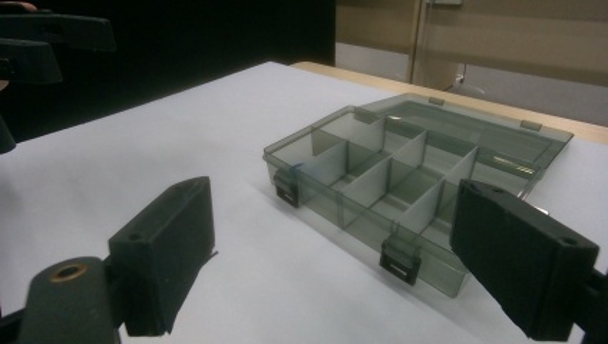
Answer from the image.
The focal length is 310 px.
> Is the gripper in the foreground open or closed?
It is open.
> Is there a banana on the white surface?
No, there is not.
> Who's farther from the camera here, the point at (397, 15) or the box near (407, 178)?
point at (397, 15)
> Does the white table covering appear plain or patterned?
It appears plain.
> What's the z-distance of the point at (304, 146) from the camera? (in cm) Just the number.
33.1
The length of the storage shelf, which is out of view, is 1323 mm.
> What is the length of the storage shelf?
The length of the storage shelf is 1323 mm.
